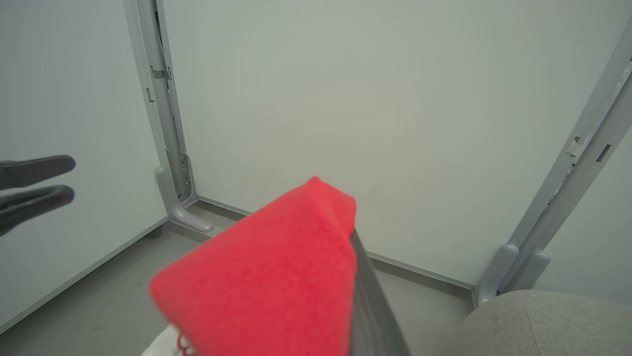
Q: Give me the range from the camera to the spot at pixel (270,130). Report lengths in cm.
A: approximately 66.9 cm
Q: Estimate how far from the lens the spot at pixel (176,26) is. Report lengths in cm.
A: approximately 62.0 cm
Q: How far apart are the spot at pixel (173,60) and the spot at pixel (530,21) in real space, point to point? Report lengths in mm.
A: approximately 833 mm
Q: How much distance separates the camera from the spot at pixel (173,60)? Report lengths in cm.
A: approximately 67.6 cm
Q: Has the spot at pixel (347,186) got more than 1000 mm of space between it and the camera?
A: no
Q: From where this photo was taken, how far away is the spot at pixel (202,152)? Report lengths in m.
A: approximately 0.804 m
